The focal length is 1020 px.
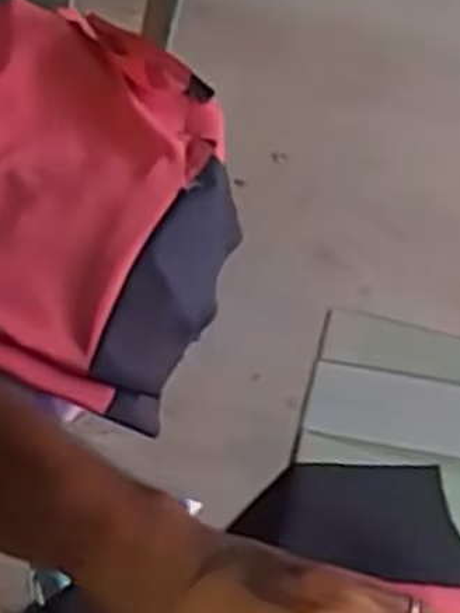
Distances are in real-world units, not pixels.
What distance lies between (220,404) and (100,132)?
1.934ft

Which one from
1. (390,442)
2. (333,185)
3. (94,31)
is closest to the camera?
(390,442)

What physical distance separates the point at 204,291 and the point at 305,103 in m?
0.934

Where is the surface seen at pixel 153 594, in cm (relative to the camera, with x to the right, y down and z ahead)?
(-2.8, 10.6, 36.8)

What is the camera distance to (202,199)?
0.927 meters

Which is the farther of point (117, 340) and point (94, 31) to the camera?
point (94, 31)

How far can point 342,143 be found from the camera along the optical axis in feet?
5.571

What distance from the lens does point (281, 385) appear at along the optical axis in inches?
56.24

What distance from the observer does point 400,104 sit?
5.665 feet

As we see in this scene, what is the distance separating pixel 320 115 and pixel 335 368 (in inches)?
48.79

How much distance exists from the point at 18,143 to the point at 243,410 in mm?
627

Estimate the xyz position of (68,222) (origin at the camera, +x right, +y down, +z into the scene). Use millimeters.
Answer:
(-139, -72, 876)

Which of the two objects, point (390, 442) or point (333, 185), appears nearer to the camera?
point (390, 442)

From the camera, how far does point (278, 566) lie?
38.5 centimetres

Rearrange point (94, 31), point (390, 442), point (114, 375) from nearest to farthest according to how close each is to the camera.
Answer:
1. point (390, 442)
2. point (114, 375)
3. point (94, 31)

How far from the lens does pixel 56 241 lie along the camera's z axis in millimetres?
874

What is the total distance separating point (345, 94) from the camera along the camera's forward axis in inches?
69.53

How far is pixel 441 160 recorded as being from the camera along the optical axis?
1663 millimetres

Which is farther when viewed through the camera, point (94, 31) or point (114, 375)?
point (94, 31)

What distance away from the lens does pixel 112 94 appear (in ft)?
3.113

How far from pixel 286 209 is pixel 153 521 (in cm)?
132.1

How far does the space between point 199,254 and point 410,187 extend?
0.831 metres

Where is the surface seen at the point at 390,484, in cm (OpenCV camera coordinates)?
(7.6, 8.5, 49.0)
